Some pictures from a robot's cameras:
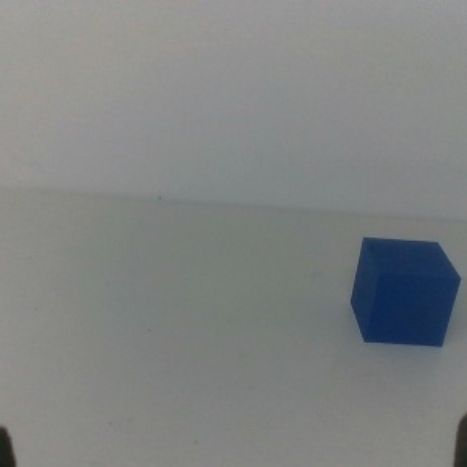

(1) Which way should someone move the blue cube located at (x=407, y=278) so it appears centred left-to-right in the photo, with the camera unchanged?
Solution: left
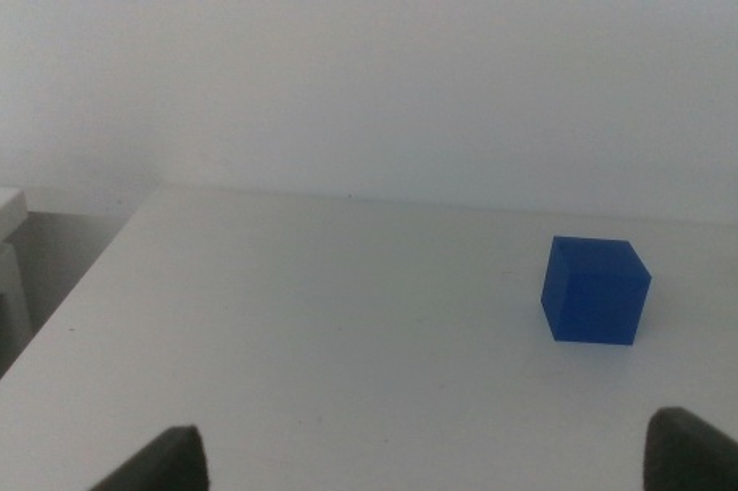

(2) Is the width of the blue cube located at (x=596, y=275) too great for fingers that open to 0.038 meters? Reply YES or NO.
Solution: YES
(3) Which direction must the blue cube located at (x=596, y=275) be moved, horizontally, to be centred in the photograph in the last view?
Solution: left
